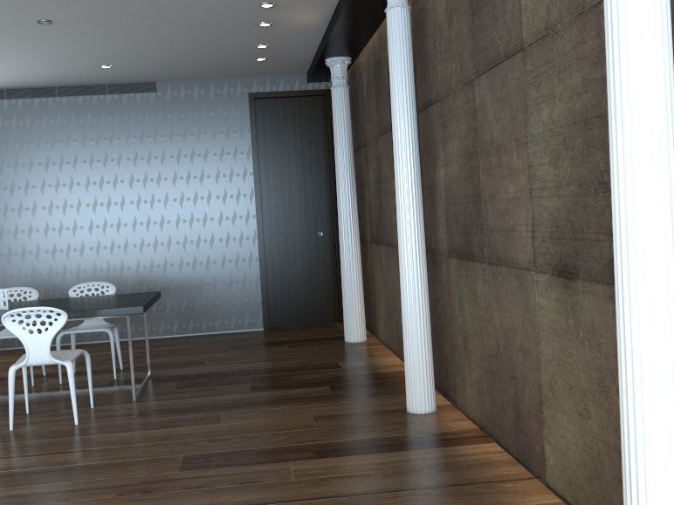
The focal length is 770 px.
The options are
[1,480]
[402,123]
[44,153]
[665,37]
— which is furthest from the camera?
[44,153]

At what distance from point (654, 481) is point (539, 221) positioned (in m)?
1.57

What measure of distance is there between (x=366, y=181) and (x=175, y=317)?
2857 millimetres

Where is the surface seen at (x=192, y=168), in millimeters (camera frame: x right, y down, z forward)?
(-1696, -983, 9032)

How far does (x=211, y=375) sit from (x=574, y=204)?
168 inches

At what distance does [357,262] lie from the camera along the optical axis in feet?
26.0

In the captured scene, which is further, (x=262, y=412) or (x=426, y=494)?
(x=262, y=412)

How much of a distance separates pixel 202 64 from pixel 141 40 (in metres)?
1.27

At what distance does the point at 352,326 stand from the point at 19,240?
402 cm

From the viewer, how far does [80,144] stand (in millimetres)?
8864

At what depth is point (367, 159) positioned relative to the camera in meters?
7.85

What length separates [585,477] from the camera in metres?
3.17

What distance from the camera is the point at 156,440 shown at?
4728 mm

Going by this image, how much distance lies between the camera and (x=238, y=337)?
869 centimetres

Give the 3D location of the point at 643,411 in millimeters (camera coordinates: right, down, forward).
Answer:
(810, 421, 2076)

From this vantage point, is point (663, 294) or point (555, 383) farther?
point (555, 383)

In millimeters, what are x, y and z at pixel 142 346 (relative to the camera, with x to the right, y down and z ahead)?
(-2139, 1038, 8470)

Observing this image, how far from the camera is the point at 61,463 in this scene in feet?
14.4

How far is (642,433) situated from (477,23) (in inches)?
105

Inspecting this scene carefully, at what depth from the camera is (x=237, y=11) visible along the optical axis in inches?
244

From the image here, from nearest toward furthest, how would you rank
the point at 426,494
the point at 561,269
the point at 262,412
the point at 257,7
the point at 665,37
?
the point at 665,37
the point at 561,269
the point at 426,494
the point at 262,412
the point at 257,7

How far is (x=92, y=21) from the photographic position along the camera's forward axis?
6.18 metres
